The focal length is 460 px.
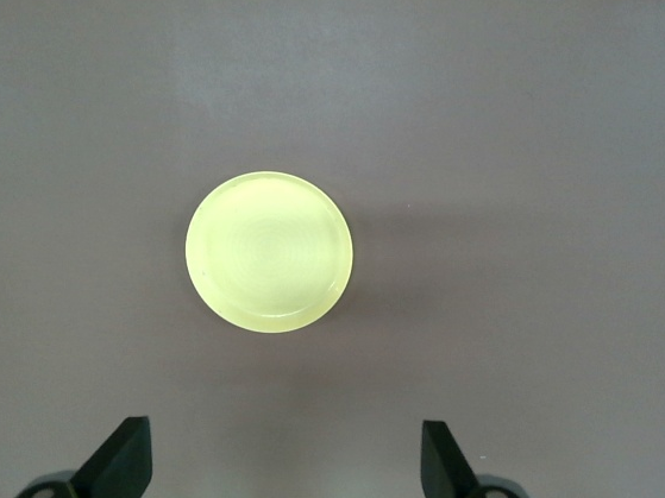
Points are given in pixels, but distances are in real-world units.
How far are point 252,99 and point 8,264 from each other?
345 millimetres

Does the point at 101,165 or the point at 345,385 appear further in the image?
the point at 345,385

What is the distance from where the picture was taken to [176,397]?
571 millimetres

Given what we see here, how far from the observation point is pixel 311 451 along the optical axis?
1.946 ft

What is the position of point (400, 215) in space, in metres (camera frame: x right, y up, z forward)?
(0.076, 0.037, 0.521)

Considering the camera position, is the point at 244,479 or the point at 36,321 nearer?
the point at 36,321

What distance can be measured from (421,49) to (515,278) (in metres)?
0.28

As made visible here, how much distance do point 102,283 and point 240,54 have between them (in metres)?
0.30

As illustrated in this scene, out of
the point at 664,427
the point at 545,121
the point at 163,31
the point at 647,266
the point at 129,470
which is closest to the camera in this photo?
the point at 129,470

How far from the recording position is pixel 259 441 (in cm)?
58.9

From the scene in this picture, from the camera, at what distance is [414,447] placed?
0.59m

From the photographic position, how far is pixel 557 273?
1.775 feet

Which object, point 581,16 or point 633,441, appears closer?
point 581,16

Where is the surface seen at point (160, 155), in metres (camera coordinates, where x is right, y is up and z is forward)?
(-0.188, 0.102, 0.498)

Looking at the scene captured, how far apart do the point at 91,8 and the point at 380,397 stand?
1.769ft

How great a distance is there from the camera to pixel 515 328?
557 mm

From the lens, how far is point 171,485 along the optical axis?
1.981ft

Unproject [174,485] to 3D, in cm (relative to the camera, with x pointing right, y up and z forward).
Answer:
(-21.4, -32.0, 60.4)

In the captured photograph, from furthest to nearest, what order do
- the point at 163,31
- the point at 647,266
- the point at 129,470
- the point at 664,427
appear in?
the point at 664,427
the point at 647,266
the point at 163,31
the point at 129,470

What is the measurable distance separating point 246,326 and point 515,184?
0.34m

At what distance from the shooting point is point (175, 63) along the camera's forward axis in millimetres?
477

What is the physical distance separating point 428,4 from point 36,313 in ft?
1.84

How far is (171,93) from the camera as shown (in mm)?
484
